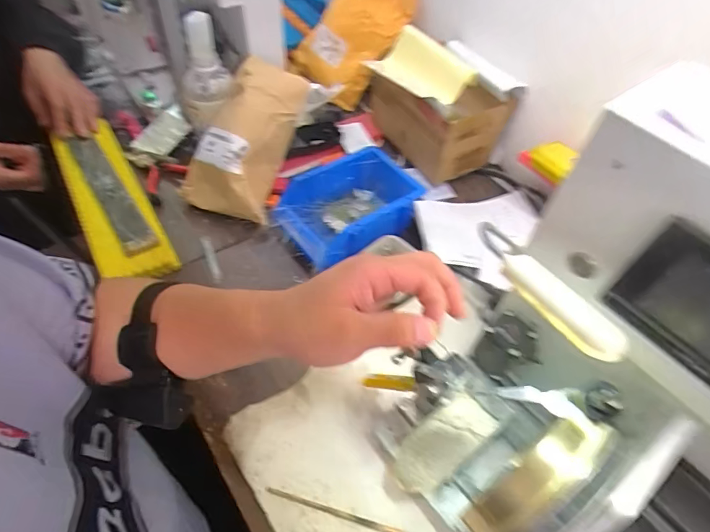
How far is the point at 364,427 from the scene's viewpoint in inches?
18.32

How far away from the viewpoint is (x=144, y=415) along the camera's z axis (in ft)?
1.204

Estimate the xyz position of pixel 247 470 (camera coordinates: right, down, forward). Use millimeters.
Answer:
(-106, 202, 430)

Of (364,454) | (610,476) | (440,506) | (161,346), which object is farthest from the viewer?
(364,454)

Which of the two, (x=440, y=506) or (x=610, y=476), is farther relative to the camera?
(x=440, y=506)

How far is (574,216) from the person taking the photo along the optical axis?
30.7 cm

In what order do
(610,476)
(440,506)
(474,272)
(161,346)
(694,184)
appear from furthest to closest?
1. (474,272)
2. (440,506)
3. (161,346)
4. (610,476)
5. (694,184)

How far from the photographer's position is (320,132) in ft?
2.352

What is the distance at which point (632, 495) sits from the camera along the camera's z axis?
0.250 m

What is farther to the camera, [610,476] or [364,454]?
[364,454]

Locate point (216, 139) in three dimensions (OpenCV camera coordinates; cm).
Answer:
(-18.7, -17.1, 58.9)

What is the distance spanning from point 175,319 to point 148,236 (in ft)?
0.849

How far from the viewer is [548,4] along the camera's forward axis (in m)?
0.679

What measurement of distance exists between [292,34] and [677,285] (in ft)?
2.948

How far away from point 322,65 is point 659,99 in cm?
69.6

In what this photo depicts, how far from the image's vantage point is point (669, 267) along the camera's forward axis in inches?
10.41

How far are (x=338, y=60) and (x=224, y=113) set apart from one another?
295mm

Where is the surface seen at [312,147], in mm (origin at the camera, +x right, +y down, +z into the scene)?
(-70, -194, 711)

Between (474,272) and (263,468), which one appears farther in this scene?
(474,272)

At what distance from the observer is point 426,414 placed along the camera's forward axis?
17.35 inches

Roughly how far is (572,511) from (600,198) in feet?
0.633

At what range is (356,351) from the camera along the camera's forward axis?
28.6 centimetres

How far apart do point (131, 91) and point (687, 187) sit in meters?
0.833
